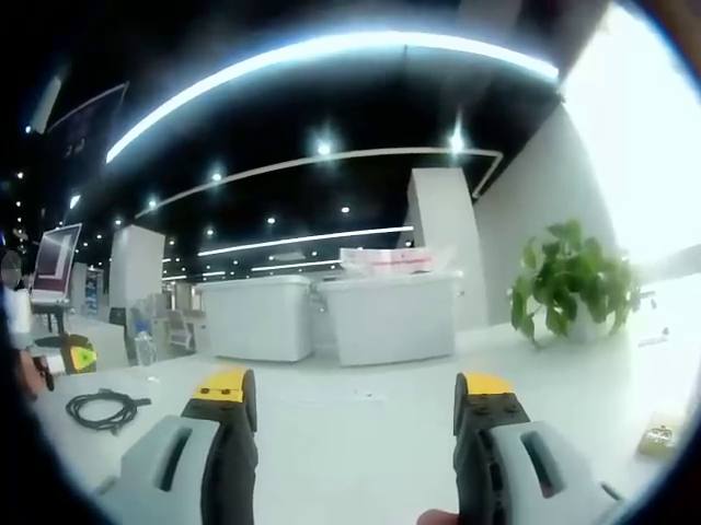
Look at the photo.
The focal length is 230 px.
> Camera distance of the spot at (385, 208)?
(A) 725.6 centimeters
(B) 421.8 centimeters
B
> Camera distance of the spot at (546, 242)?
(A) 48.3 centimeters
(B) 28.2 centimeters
A
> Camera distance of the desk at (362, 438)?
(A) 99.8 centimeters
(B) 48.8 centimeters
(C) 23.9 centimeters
C
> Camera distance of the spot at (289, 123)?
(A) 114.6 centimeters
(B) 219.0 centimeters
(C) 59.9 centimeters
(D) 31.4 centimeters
B
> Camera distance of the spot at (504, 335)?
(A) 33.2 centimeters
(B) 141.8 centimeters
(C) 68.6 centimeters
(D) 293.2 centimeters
C
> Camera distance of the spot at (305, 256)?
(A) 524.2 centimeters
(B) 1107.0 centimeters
A
